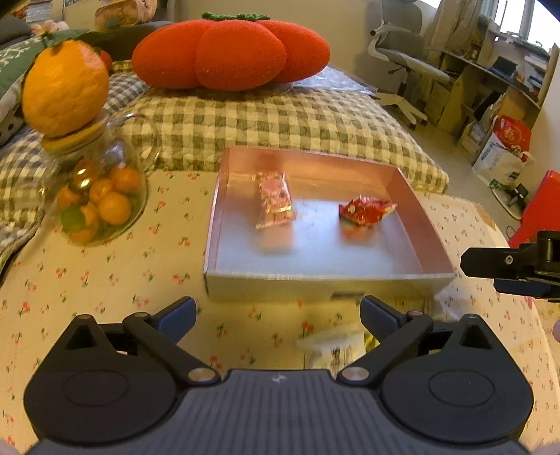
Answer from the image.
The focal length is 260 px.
Is point (183, 293) farther from the camera than point (484, 233), or is it the other way around?
[a] point (183, 293) [b] point (484, 233)
Answer: [b] point (484, 233)
What depth does the camera see point (372, 288) at?
[a] 9.1 centimetres [b] 19.9 centimetres [c] 4.2 centimetres [d] 1.9 centimetres
Answer: [b] 19.9 centimetres
Which has the larger depth value, point (317, 215) or point (293, 356)?
[a] point (317, 215) [b] point (293, 356)
Answer: [a] point (317, 215)
Along the viewing direction, how far away is point (80, 153)?
[a] 1.9 centimetres [b] 8.2 centimetres [c] 17.1 centimetres [d] 4.0 centimetres
Answer: [c] 17.1 centimetres
For this image, determine the depth of point (92, 153).
[a] 36.0 centimetres [b] 25.7 centimetres [c] 50.5 centimetres [d] 18.3 centimetres
Answer: [d] 18.3 centimetres
